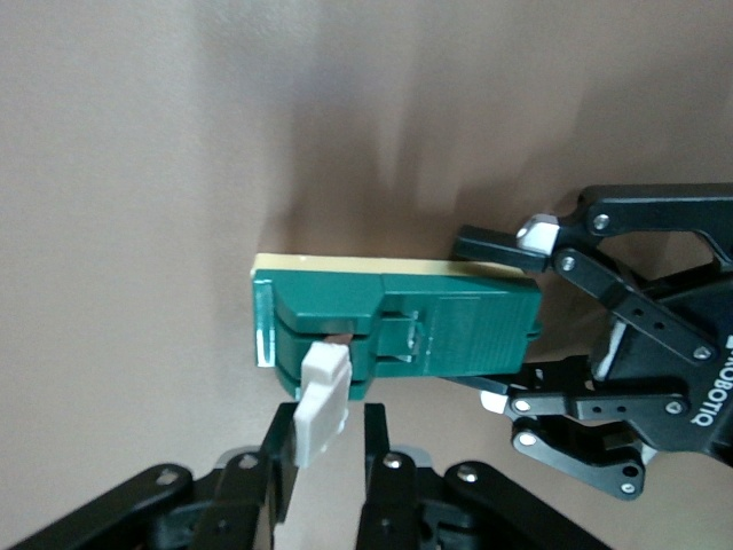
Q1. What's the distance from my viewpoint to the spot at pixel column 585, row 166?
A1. The depth is 188 mm.

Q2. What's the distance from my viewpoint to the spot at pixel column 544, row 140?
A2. The depth is 181 mm.

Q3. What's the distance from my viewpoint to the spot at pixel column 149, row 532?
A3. The depth is 97 mm.

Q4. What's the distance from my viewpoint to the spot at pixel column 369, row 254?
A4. The depth is 195 mm.

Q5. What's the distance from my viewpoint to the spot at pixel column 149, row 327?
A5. The depth is 199 mm.

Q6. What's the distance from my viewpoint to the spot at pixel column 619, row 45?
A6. The depth is 168 mm.

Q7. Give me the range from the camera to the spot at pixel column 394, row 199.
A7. It's roughly 185 mm from the lens.

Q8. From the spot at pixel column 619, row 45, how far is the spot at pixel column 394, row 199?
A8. roughly 104 mm

